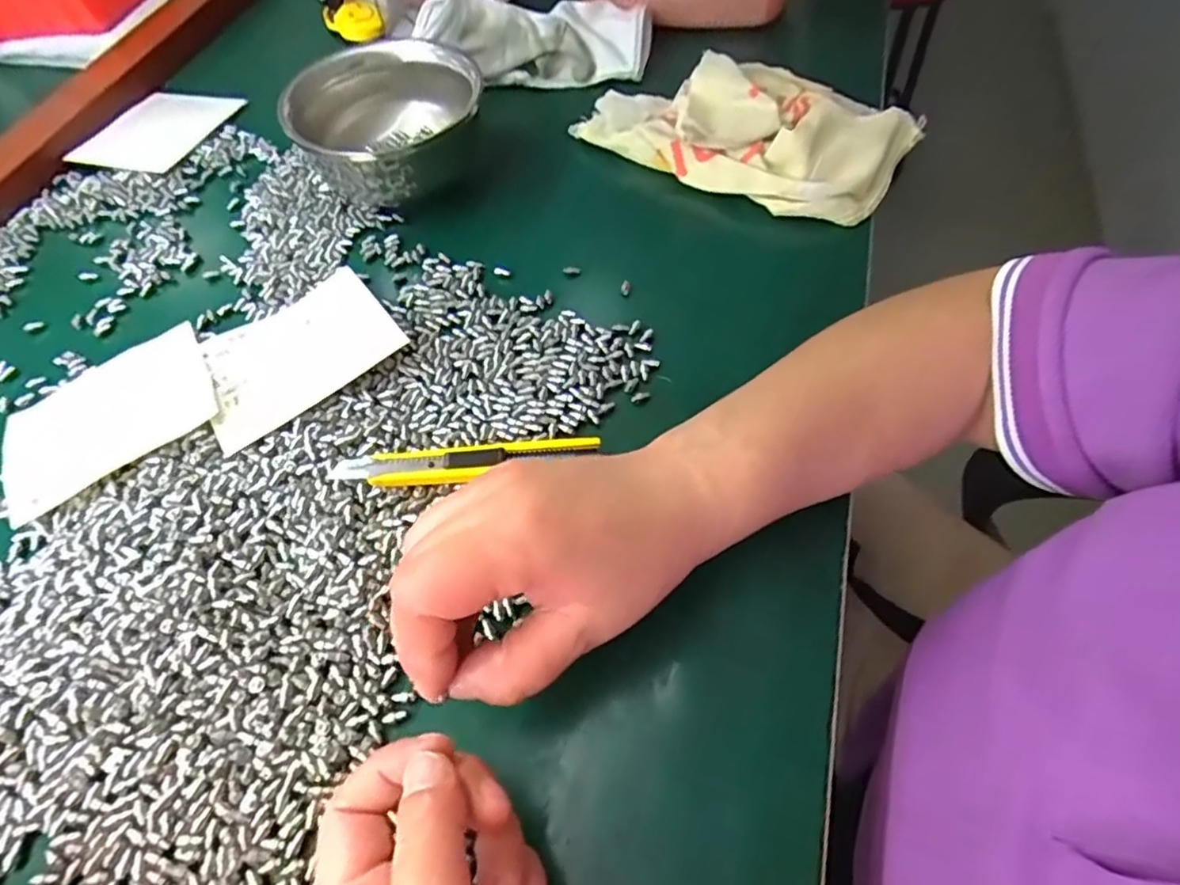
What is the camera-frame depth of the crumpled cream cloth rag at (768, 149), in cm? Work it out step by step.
Edges: (601, 95), (888, 192)
Real span across the view: about 20.5 cm
Apparent span = sqrt((888 - 601)^2 + (192 - 95)^2) = 303 px
Focal length: about 630 px
Distance = focal length * real span / apparent span = 630 * 20.5 / 303 = 42.6 cm
